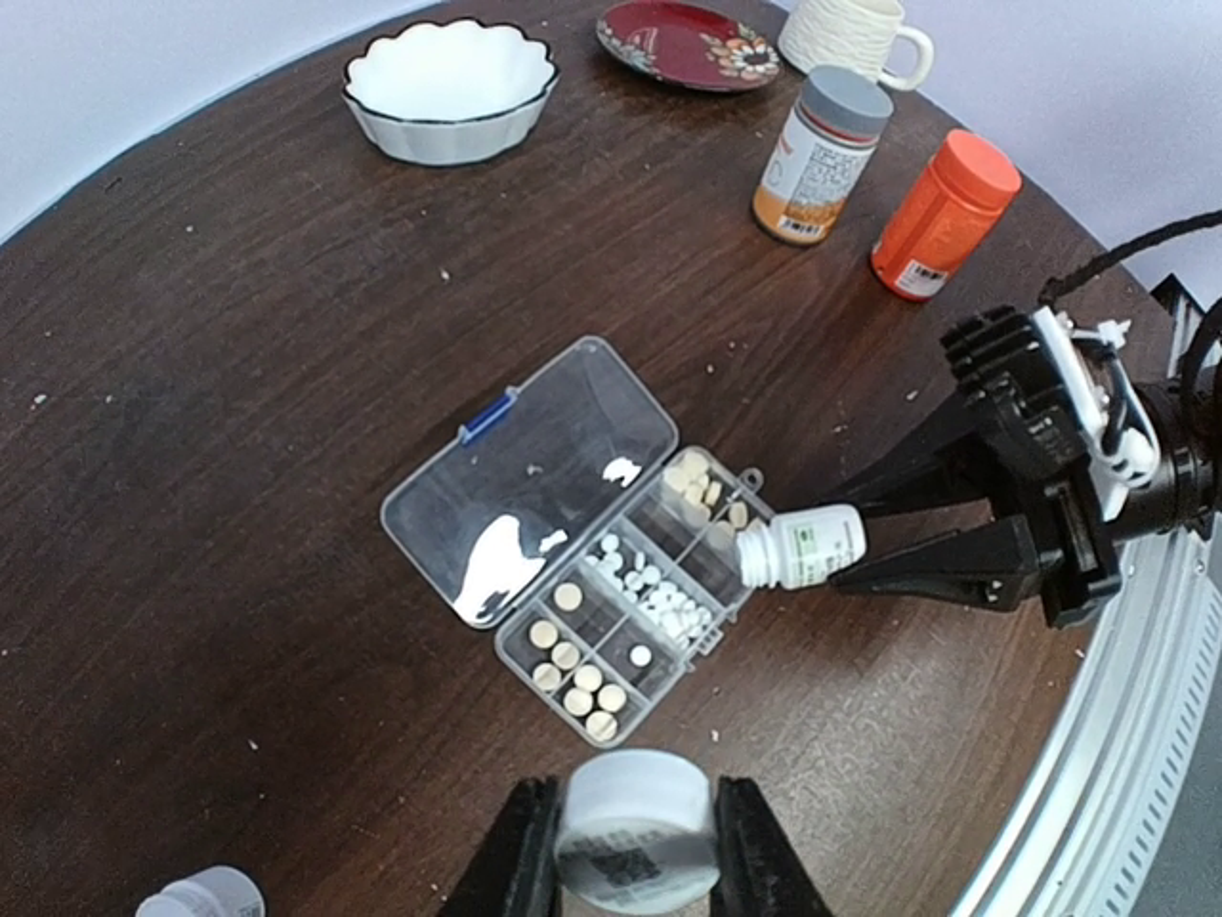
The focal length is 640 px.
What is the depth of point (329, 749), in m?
0.226
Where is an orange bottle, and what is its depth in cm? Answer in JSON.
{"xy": [969, 182], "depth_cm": 29.4}
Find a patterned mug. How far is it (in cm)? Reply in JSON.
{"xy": [846, 33], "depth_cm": 43.4}
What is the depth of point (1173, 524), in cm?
18.0
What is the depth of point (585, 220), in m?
0.361
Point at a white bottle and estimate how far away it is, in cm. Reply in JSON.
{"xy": [791, 553], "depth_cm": 23.0}
